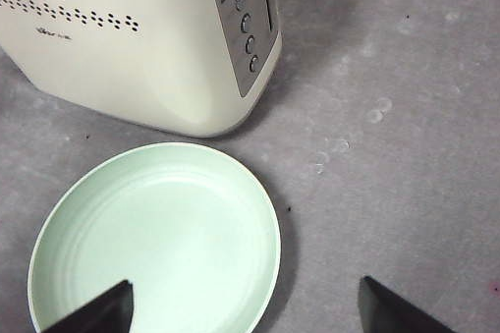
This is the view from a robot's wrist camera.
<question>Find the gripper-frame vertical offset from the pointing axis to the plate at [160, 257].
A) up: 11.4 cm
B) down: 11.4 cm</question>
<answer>B</answer>
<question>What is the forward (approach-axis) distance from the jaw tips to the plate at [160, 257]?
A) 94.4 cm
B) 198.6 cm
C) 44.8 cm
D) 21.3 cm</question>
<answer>D</answer>
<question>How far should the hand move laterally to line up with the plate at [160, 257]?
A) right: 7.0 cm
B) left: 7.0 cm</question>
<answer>B</answer>
